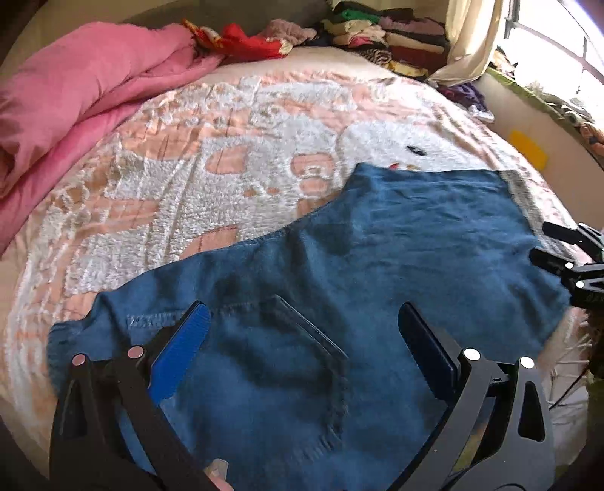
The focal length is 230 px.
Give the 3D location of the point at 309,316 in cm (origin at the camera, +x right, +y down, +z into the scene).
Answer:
(0.5, 4.3, 12.9)

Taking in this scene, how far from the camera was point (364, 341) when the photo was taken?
0.124 m

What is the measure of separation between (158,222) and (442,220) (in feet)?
0.818

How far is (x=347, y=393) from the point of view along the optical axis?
108mm

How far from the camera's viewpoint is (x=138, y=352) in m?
0.060

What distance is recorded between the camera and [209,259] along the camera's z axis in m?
0.138

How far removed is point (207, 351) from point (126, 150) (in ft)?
0.994

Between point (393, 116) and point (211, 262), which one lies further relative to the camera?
point (393, 116)

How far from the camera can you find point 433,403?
0.103 metres

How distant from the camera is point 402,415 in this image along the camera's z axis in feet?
0.329

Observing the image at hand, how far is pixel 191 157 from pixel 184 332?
0.719 feet

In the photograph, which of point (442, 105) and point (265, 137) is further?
point (442, 105)

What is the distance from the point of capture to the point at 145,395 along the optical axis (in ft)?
0.144

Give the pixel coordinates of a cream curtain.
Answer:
(472, 38)

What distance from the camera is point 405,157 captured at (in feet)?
0.843

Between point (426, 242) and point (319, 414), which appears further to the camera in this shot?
point (426, 242)

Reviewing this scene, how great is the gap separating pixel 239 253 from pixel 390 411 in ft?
0.449

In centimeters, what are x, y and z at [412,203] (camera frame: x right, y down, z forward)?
(9.4, -3.2, 17.9)
